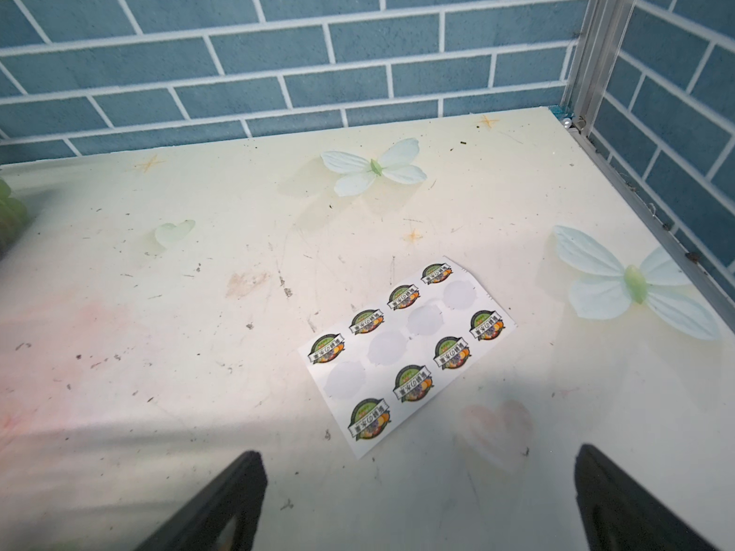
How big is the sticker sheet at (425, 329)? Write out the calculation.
Real span ≈ 12.4 cm
Edges: (327, 404), (483, 286)
Span in pixels = √((483 - 327)² + (404 - 286)²) = 196 px
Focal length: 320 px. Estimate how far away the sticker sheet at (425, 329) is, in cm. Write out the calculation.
Depth = focal length · real span / span in pixels = 320 · 12.4 / 196 = 20.2 cm
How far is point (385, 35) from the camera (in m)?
0.326
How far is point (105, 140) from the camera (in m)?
0.399
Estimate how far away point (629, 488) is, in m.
0.075
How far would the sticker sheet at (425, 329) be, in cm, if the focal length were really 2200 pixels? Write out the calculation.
Depth = focal length · real span / span in pixels = 2200 · 12.4 / 196 = 139.2 cm
